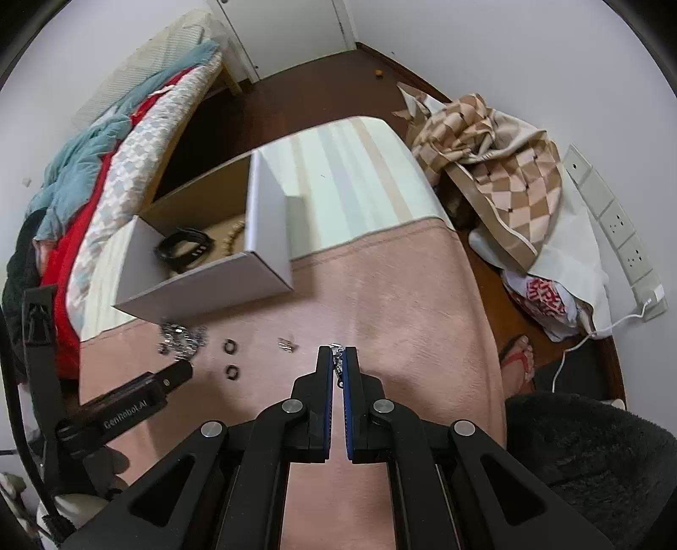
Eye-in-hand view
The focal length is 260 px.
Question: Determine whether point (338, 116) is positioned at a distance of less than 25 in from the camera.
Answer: No.

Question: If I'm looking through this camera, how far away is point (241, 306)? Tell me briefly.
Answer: Depth: 9.1 in.

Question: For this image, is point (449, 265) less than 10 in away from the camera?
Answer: Yes.

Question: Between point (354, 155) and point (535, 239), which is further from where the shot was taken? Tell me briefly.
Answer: Farther: point (535, 239)

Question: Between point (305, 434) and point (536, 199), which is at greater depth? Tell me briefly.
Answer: point (536, 199)

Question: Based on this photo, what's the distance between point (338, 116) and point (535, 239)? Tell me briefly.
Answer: 41.0 in or so.

